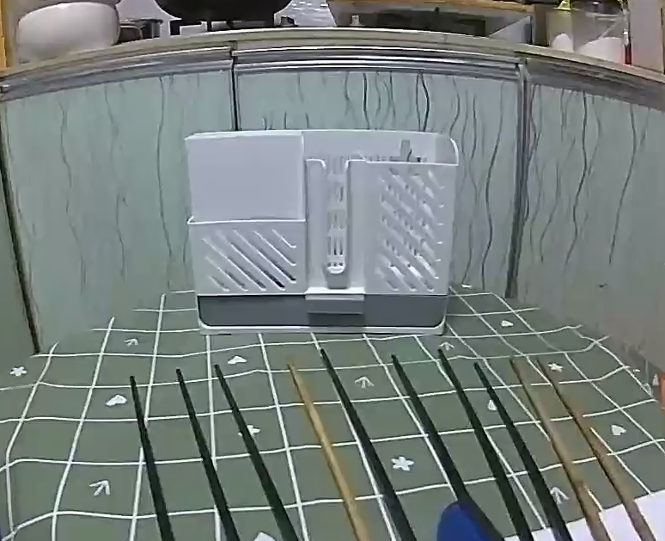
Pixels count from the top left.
[INFO] nearer of the white utensil holder at 320,228 and the surface at 115,127: The white utensil holder at 320,228
[INFO] farthest of the surface at 265,253 and the surface at 556,249: The surface at 556,249
[INFO] nearer of the surface at 210,357 and the surface at 25,193: The surface at 210,357
[INFO] distance from camera to the surface at 209,247: 45.9 centimeters
